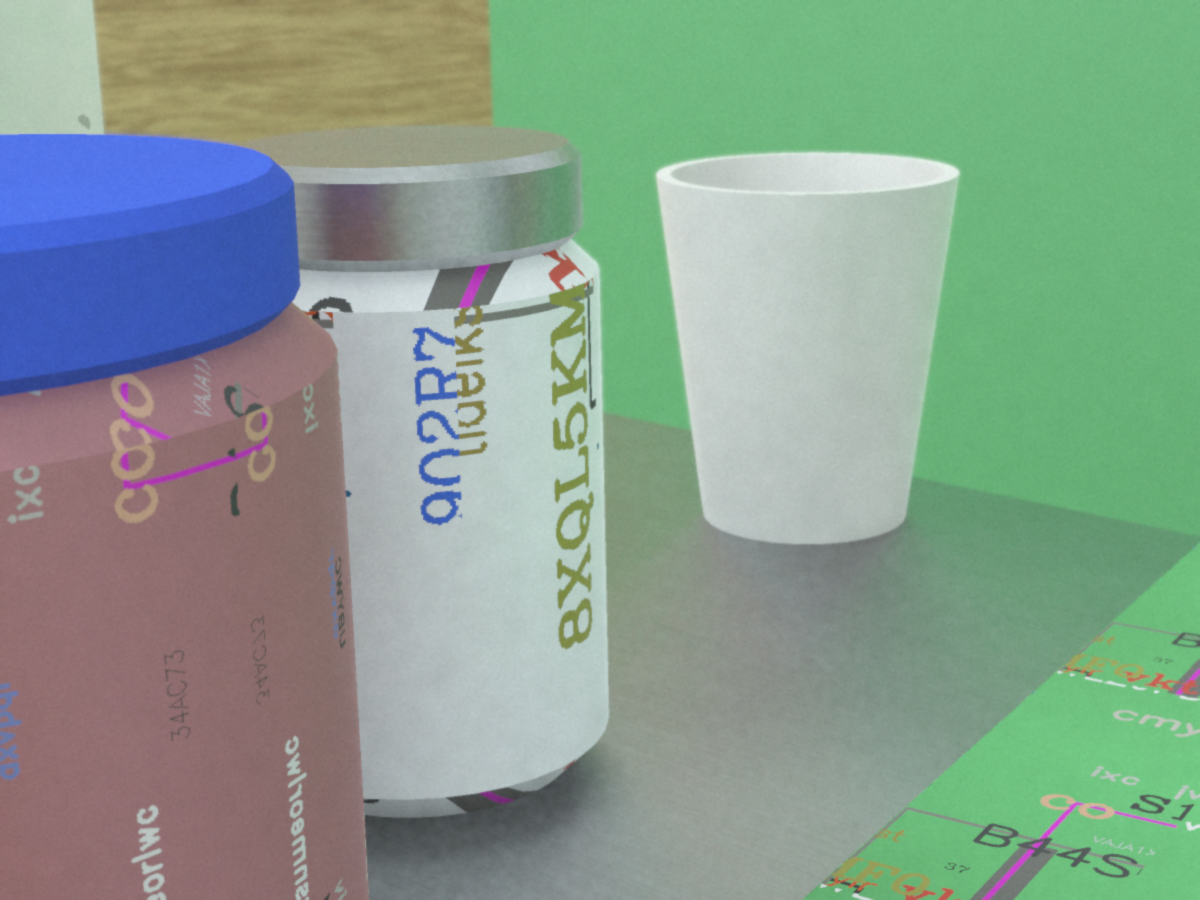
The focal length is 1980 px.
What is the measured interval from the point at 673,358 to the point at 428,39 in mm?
2400

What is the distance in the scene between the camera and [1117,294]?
820mm

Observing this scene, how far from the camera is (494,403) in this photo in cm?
29.0

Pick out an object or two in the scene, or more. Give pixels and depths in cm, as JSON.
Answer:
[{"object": "jar", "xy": [462, 450], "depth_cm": 29.0}]

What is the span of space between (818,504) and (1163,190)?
0.42 m

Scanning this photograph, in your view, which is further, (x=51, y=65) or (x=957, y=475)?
(x=957, y=475)

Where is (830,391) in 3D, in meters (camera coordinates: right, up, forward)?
(0.049, 0.012, 0.422)

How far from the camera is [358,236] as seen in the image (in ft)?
0.93

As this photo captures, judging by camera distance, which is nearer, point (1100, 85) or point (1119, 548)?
point (1119, 548)

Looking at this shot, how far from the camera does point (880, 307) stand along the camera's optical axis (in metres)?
0.42

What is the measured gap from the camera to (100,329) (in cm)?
17.6

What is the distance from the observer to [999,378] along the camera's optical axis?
86.7 cm

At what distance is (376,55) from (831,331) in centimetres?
293.2

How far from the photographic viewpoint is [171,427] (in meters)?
0.18

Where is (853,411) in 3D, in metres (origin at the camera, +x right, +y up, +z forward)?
(0.054, 0.008, 0.425)

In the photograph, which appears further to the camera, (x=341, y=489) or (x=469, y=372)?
(x=469, y=372)

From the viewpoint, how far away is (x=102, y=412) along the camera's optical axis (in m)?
0.18

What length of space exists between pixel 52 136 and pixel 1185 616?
211 mm
